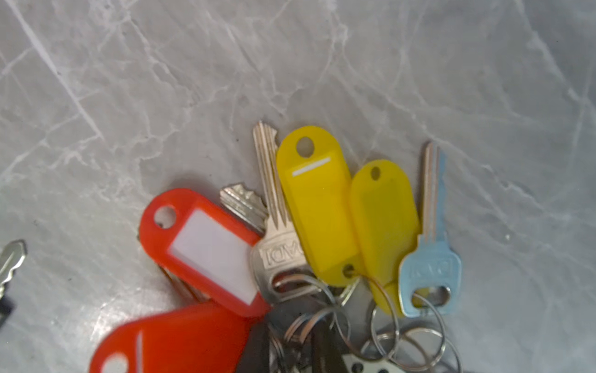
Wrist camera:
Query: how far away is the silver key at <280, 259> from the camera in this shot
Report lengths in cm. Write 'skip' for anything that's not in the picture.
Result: 10.2
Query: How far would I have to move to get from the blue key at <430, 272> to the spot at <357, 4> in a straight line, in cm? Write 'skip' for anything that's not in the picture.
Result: 8.6
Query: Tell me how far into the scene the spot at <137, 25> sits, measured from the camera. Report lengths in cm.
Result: 9.2
